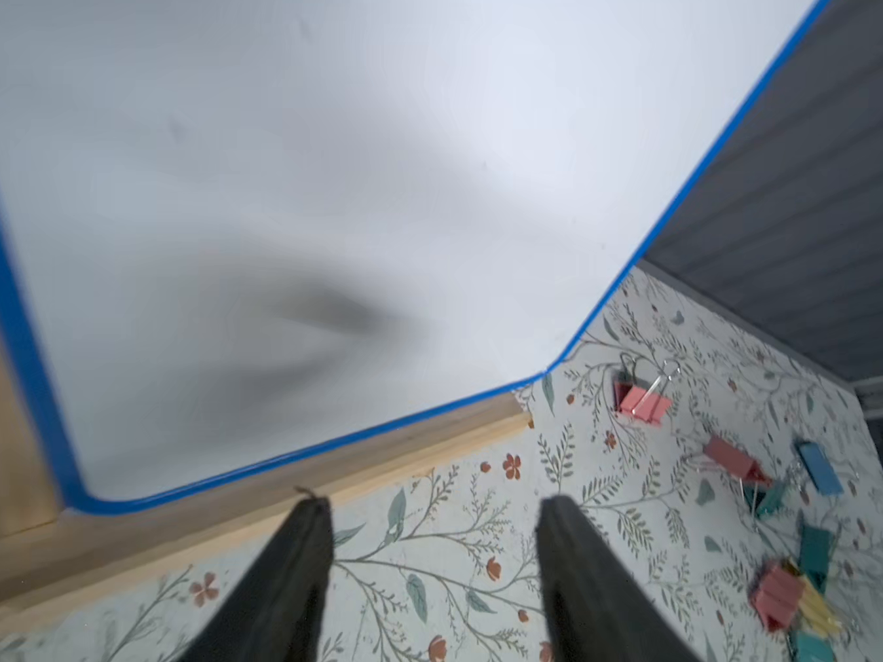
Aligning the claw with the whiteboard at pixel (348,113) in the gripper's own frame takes 0.6 inches to the left and 2.9 inches up.
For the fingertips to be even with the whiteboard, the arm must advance 1.1 inches.
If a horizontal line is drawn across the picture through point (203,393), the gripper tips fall below it.
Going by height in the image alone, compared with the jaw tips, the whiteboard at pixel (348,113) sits higher.
